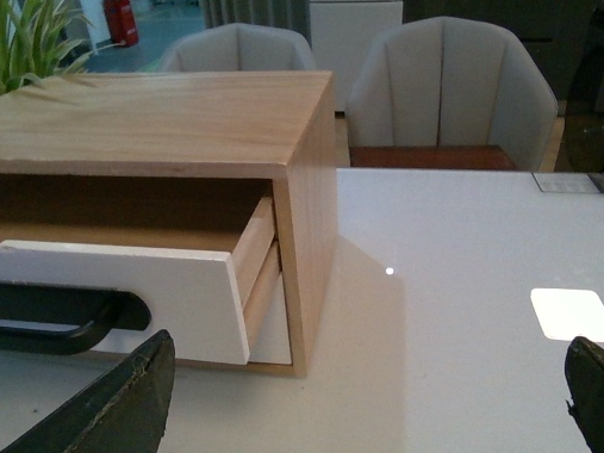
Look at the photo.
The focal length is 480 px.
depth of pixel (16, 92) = 54.3 centimetres
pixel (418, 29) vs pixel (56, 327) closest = pixel (56, 327)
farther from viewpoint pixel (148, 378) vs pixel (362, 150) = pixel (362, 150)
